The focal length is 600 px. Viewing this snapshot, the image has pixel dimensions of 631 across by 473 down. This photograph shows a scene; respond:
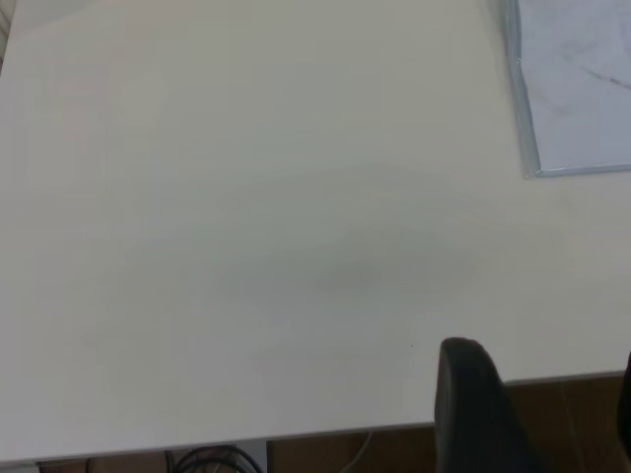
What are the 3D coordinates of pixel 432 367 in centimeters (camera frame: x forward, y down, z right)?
(46.7, 9.5, 8.5)

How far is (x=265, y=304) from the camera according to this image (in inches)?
19.56

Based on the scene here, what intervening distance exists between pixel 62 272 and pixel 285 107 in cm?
25.1

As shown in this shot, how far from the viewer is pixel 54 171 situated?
0.57 metres

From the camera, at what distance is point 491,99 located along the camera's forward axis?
57.2 centimetres

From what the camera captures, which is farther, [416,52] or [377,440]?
[377,440]

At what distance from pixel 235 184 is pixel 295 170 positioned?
5.6 cm

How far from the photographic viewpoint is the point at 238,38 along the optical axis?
0.62 metres

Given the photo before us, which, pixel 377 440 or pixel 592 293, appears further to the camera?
pixel 377 440

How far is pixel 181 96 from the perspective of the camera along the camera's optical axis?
0.59 meters

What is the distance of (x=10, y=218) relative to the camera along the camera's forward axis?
1.801 ft

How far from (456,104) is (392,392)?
0.915 ft

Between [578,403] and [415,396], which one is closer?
[415,396]

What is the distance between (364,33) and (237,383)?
14.58 inches

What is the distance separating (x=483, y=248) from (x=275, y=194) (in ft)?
0.61

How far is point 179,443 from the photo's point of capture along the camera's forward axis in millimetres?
451

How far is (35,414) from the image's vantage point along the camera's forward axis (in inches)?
18.48

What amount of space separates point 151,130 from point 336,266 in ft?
0.75

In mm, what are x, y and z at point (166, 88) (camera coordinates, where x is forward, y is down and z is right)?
(601, -154, -154)

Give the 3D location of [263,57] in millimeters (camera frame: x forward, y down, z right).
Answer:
(610, -187, -59)

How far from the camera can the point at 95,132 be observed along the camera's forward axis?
583 mm
